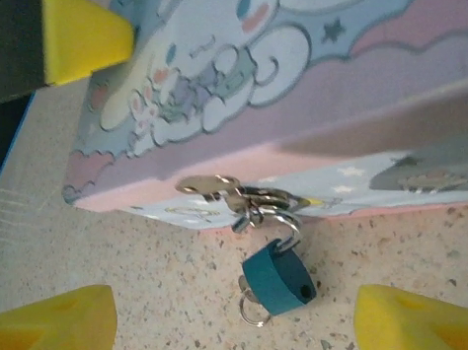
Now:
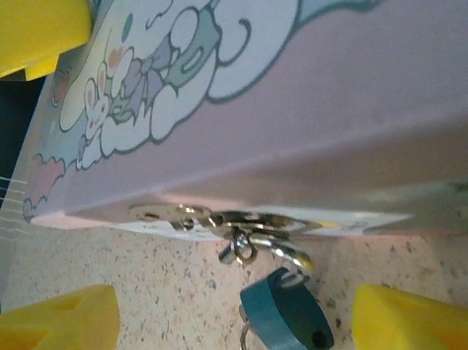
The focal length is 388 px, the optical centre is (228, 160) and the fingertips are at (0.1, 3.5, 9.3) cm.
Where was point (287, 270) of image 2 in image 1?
[281, 239]
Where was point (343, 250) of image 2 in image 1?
[322, 229]
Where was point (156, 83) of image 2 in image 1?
[204, 94]
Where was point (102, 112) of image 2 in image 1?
[151, 115]
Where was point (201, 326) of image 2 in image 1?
[203, 301]
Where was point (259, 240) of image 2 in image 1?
[266, 209]
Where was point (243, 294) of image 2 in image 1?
[244, 263]
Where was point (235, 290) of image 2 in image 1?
[233, 268]
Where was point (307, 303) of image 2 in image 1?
[295, 267]
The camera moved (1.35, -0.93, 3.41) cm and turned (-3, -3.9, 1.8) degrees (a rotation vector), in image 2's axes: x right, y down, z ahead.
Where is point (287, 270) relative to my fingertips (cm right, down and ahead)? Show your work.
Match in image 1: (281, 239)
Lens distortion: small
With the camera's turn undone = (281, 239) rotated by (3, 3.9, -1.8) degrees = (310, 217)
Parallax in y = 217 - 270 = -53 px
Pixels from centre = 217 - 160 = 57 px
Depth = (focal length * move down - pixels from centre * move ahead) / parallax = (388 * (-0.93) - 57 * 3.41) / (-53) = (-360.84 - 194.37) / (-53) = -555.21 / (-53) = 10.5 cm
Right of the camera = (x - centre x) * depth / focal length = (287 - 228) * 10.5 / 388 = 1.6 cm
Down from the camera = (y - centre y) * depth / focal length = (270 - 160) * 10.5 / 388 = 3.0 cm
From the fingertips = (right, down, depth) - fingertips = (1.6, 3.0, 10.5) - (0.1, 3.5, 9.3) = (1.5, -0.5, 1.2) cm
Would the fingertips close on that exact spot? maybe
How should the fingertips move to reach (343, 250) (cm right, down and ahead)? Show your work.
Match in image 1: (322, 229)
Lens distortion: small
With the camera's turn undone = (322, 229) rotated by (3, 3.9, -1.8) degrees = (351, 206)
Parallax in y = 206 - 250 = -44 px
Pixels from centre = 206 - 160 = 46 px
Depth = (focal length * move down - pixels from centre * move ahead) / parallax = (388 * (-0.93) - 46 * 3.41) / (-44) = (-360.84 - 156.86) / (-44) = -517.7 / (-44) = 11.8 cm
Right of the camera = (x - centre x) * depth / focal length = (343 - 228) * 11.8 / 388 = 3.5 cm
Down from the camera = (y - centre y) * depth / focal length = (250 - 160) * 11.8 / 388 = 2.7 cm
From the fingertips = (right, down, depth) - fingertips = (3.5, 2.7, 11.8) - (0.1, 3.5, 9.3) = (3.4, -0.8, 2.5) cm
Would the fingertips close on that exact spot? no
